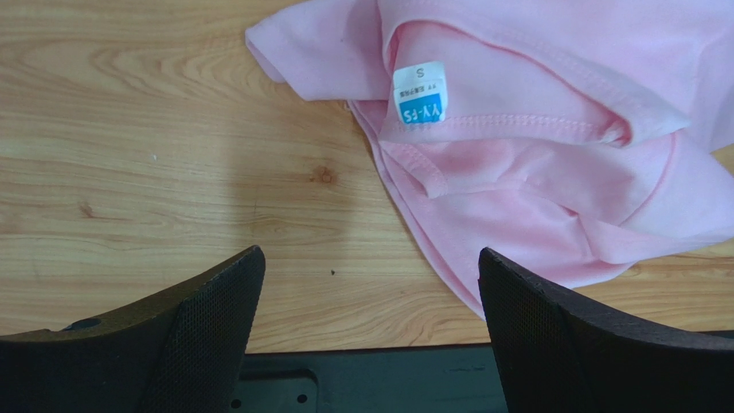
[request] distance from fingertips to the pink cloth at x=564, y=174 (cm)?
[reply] around 16.0cm
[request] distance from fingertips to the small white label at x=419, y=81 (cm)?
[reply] around 8.8cm
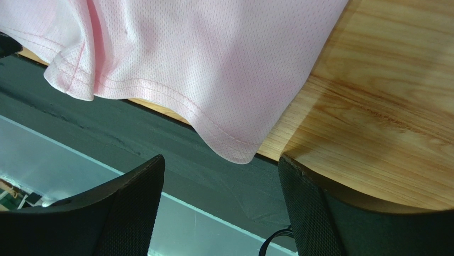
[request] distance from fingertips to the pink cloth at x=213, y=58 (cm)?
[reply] around 6.4cm
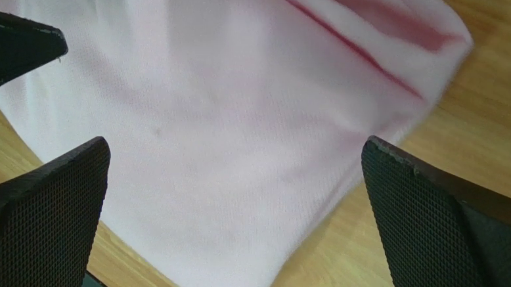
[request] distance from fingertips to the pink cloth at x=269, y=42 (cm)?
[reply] around 4.4cm
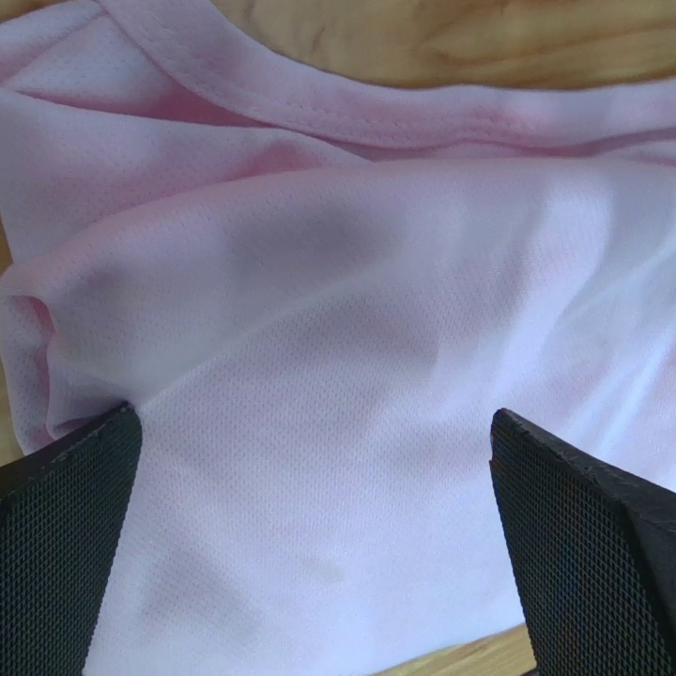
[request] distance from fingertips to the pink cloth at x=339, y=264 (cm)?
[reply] around 3.9cm
